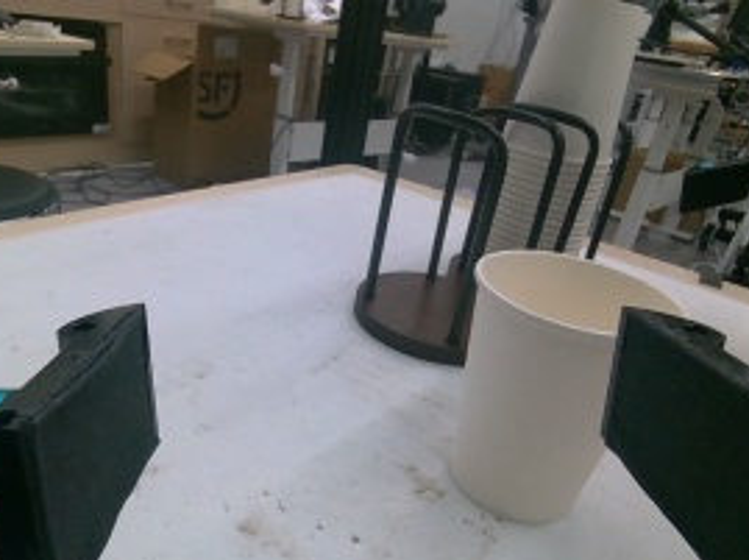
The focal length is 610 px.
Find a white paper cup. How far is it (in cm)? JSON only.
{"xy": [527, 447], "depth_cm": 22.3}
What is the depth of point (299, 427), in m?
0.275
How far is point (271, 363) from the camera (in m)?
0.319
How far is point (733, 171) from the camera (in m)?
0.336
